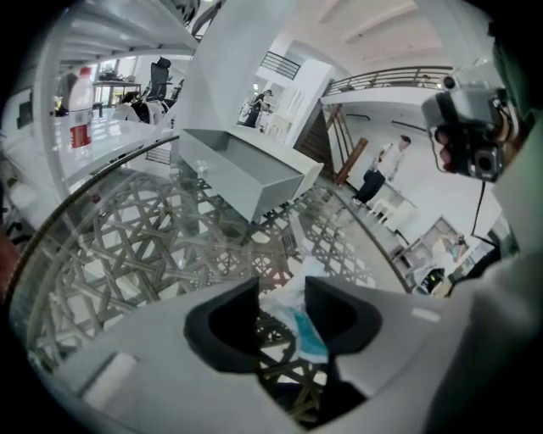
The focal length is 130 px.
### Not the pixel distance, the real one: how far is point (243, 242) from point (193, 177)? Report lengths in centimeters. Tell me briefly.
Straight line: 15.9 centimetres.

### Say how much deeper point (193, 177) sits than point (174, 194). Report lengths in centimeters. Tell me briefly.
The gap is 4.6 centimetres.

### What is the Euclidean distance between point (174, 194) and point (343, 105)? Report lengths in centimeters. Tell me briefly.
Straight line: 555.2 centimetres.

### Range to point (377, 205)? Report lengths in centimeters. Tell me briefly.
The camera is 255.1 centimetres from point (377, 205).

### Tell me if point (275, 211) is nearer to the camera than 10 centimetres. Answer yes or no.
No.

